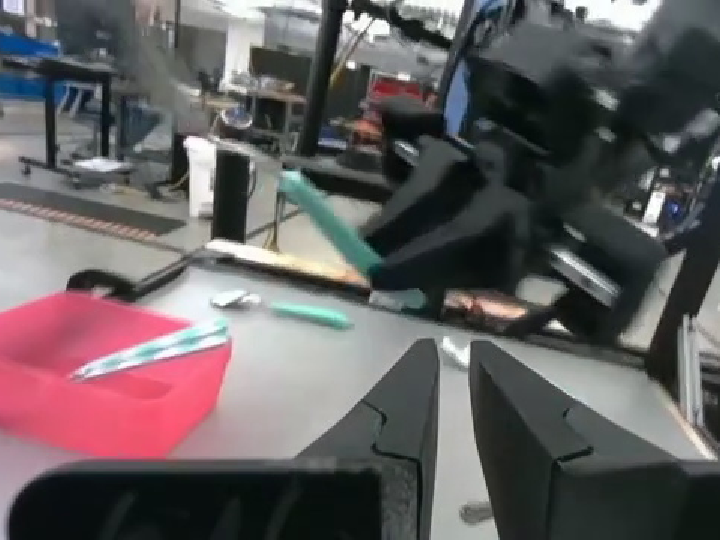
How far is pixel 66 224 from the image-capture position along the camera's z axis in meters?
3.434

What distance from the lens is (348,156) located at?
119.0 centimetres

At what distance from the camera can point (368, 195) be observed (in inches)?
43.36

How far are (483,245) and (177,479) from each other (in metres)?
0.205

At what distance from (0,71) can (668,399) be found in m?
6.689

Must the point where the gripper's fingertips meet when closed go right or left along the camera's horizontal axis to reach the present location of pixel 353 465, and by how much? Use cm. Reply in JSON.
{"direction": "left", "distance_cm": 2.2}

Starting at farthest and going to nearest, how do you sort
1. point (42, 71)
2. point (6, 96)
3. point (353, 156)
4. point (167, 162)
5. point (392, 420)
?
point (6, 96) > point (167, 162) > point (42, 71) > point (353, 156) > point (392, 420)

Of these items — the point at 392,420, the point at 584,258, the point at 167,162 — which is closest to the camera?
the point at 392,420

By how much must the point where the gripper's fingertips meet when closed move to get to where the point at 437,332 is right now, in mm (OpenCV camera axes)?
(91, 70, 586)

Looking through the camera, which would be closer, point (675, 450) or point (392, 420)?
point (392, 420)

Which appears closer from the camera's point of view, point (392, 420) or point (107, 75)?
point (392, 420)

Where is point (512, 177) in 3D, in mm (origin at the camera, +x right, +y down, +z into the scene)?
(79, -48, 244)

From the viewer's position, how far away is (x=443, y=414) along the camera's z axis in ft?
1.670

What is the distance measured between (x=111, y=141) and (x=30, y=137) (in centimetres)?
114.7

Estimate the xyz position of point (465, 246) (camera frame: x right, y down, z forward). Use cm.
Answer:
(5.0, -1.1, 22.4)

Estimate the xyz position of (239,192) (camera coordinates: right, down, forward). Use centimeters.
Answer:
(-47.9, -31.0, 201.5)

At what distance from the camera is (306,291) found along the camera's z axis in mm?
762

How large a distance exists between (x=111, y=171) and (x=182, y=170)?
22.09 inches

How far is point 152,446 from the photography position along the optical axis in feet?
1.247

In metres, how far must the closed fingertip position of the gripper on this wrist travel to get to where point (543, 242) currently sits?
0.134

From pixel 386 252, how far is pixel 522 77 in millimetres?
105

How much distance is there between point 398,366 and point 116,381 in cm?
42.1

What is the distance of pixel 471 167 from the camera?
0.260m

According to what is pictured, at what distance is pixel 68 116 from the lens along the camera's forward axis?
5045 millimetres

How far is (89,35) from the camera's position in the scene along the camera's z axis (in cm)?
415.3

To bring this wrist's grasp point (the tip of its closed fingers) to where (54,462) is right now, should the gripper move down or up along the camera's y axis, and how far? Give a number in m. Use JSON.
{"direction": "down", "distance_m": 0.123}

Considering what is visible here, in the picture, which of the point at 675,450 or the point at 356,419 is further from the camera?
the point at 675,450
